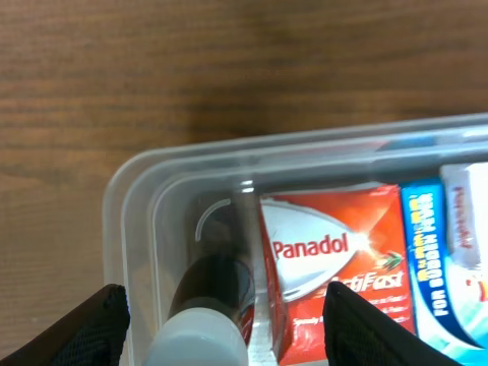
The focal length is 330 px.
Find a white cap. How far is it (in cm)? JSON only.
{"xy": [197, 340], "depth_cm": 8.6}
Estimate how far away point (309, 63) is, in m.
0.21
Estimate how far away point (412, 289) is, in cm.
16.1
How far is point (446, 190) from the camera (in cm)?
16.1
